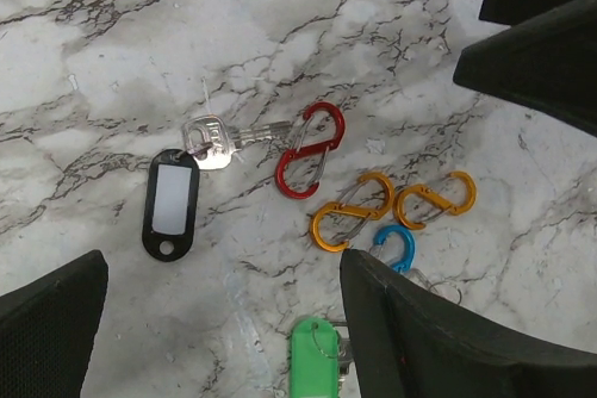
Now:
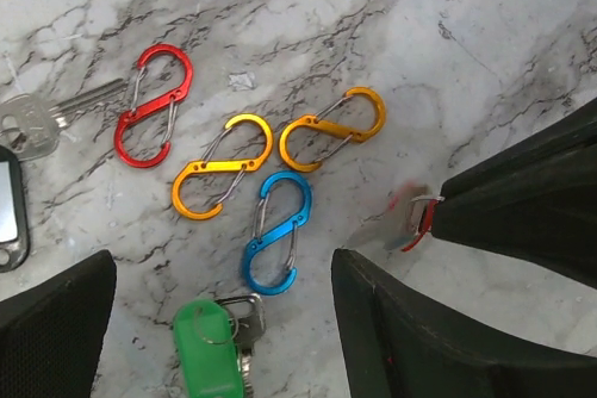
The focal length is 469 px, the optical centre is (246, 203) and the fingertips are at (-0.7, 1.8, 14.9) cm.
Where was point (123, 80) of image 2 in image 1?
[289, 122]
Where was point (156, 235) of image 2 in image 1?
[290, 256]
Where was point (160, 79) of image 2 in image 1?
[316, 129]
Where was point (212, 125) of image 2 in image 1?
[348, 176]
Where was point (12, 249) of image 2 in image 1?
[177, 243]
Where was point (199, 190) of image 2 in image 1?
[329, 226]
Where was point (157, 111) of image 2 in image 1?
[311, 154]
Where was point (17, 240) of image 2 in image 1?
[183, 235]
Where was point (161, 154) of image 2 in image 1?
[310, 190]
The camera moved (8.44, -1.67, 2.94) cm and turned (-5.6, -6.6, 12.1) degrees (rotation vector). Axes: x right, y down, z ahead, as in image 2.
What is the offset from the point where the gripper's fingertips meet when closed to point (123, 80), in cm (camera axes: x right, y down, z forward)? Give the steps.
In image 1: (289, 122)
Lens distortion: small
With the camera's turn undone = (289, 122) rotated by (5.6, 6.6, -12.1) degrees = (322, 59)
Shift in x = 322 - 123 = 199 px
Pixels from centre = 322 - 246 = 76 px
Depth = (focal length * move right - pixels from centre * move ahead) / shift = (469 * 8.44 - 76 * 2.94) / 199 = (3958.36 - 223.44) / 199 = 3734.92 / 199 = 18.8 cm
Right of the camera = (x - centre x) * depth / focal length = (123 - 246) * 18.8 / 469 = -4.9 cm
Down from the camera = (y - centre y) * depth / focal length = (80 - 203) * 18.8 / 469 = -4.9 cm
Offset = (right, down, depth) - fingertips = (-4.9, -4.9, 18.8) - (-0.7, 1.8, 14.9) = (-4.2, -6.7, 3.9) cm
Would the fingertips close on that exact spot? no
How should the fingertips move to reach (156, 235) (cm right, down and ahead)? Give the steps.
In image 1: (290, 256)
Lens distortion: small
With the camera's turn undone = (290, 256) rotated by (5.6, 6.6, -12.1) degrees = (350, 195)
Shift in x = 350 - 156 = 194 px
Pixels from centre = 350 - 246 = 104 px
Depth = (focal length * move right - pixels from centre * move ahead) / shift = (469 * 8.44 - 104 * 2.94) / 194 = (3958.36 - 305.76) / 194 = 3652.6 / 194 = 18.8 cm
Right of the camera = (x - centre x) * depth / focal length = (156 - 246) * 18.8 / 469 = -3.6 cm
Down from the camera = (y - centre y) * depth / focal length = (235 - 203) * 18.8 / 469 = 1.3 cm
Offset = (right, down, depth) - fingertips = (-3.6, 1.3, 18.8) - (-0.7, 1.8, 14.9) = (-2.9, -0.5, 3.9) cm
Would the fingertips close on that exact spot? no
